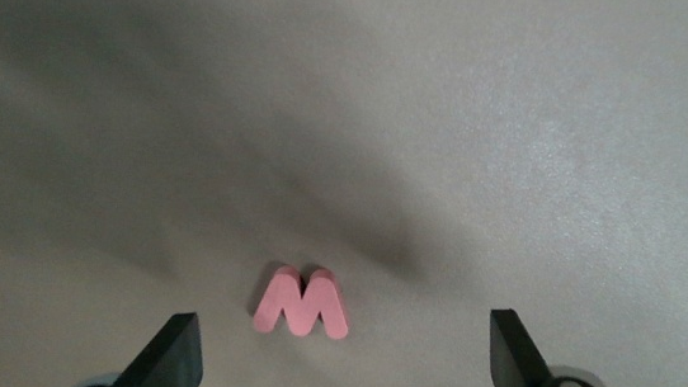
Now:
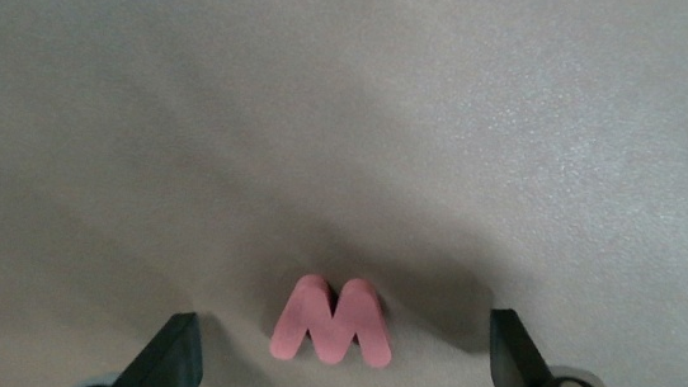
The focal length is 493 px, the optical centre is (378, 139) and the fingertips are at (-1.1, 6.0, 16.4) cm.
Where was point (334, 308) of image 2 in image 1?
[303, 292]
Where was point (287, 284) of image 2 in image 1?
[267, 273]
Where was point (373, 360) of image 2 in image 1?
[334, 333]
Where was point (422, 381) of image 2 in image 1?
[374, 350]
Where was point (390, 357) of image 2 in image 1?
[347, 331]
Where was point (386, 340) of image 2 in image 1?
[344, 318]
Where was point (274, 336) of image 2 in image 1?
[256, 315]
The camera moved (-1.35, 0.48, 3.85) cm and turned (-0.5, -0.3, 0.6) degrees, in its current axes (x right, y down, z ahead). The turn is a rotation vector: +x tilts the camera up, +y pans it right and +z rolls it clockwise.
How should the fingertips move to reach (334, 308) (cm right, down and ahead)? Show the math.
Match in image 1: (303, 292)
Lens distortion: small
Without the rotation = (303, 292) rotated by (0.5, 0.3, -0.6) degrees = (307, 288)
Shift in x = 307 - 334 = -27 px
Pixels from centre = 307 - 378 = -71 px
Depth = (focal length * move right - pixels from centre * move ahead) / shift = (493 * (-1.35) - (-71) * 3.85) / (-27) = (-665.55 - (-273.35)) / (-27) = -392.2 / (-27) = 14.5 cm
Right of the camera = (x - centre x) * depth / focal length = (334 - 378) * 14.5 / 493 = -1.3 cm
Down from the camera = (y - centre y) * depth / focal length = (308 - 139) * 14.5 / 493 = 5.0 cm
Offset = (right, down, depth) - fingertips = (-1.3, 5.0, 14.5) - (-1.1, 6.0, 16.4) = (-0.2, -1.0, -1.9) cm
Between the fingers? maybe
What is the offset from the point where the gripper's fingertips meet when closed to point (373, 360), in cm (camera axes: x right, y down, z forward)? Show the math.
Match in image 1: (334, 333)
Lens distortion: small
Without the rotation = (334, 333) rotated by (0.5, 0.3, -0.6) degrees = (339, 328)
Shift in x = 339 - 373 = -34 px
Pixels from centre = 339 - 378 = -39 px
Depth = (focal length * move right - pixels from centre * move ahead) / shift = (493 * (-1.35) - (-39) * 3.85) / (-34) = (-665.55 - (-150.15)) / (-34) = -515.4 / (-34) = 15.2 cm
Right of the camera = (x - centre x) * depth / focal length = (373 - 378) * 15.2 / 493 = -0.2 cm
Down from the camera = (y - centre y) * depth / focal length = (360 - 139) * 15.2 / 493 = 6.8 cm
Offset = (right, down, depth) - fingertips = (-0.2, 6.8, 15.2) - (-1.1, 6.0, 16.4) = (0.9, 0.8, -1.2) cm
Between the fingers? yes
